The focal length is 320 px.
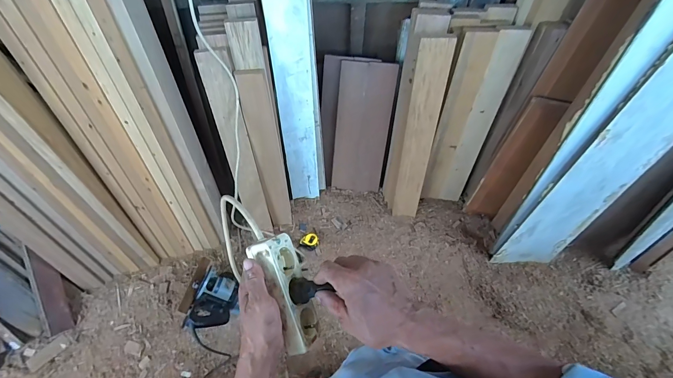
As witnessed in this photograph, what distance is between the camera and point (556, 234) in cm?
130.2

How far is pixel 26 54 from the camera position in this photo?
773 millimetres

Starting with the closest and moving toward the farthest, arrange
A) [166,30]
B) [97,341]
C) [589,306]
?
1. [166,30]
2. [97,341]
3. [589,306]

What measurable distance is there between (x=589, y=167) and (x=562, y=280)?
61.8 cm

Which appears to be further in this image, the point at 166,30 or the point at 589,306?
the point at 589,306

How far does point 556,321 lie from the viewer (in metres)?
1.348

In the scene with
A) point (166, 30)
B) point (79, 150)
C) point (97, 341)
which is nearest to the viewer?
point (79, 150)

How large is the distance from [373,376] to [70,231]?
3.915 feet

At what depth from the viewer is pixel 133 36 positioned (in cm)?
78.0

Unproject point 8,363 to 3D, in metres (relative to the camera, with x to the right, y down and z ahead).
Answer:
(-1.175, 0.624, 1.161)

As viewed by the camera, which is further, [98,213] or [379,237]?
[379,237]

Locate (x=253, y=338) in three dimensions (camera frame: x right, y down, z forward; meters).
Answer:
(-0.098, 0.178, 0.384)

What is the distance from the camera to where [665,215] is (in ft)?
4.056

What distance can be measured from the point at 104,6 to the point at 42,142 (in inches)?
16.45

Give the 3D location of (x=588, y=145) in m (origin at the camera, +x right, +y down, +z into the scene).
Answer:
(0.756, -0.132, 0.973)

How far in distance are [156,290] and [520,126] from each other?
1.557 meters

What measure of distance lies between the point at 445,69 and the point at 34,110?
114.4 cm

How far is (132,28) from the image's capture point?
30.40 inches

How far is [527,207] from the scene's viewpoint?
118.2 cm

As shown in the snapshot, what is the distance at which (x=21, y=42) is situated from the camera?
0.754 meters

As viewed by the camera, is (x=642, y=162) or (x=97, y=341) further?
(x=97, y=341)

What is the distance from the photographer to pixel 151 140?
98.5 cm

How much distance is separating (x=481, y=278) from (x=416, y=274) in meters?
0.284
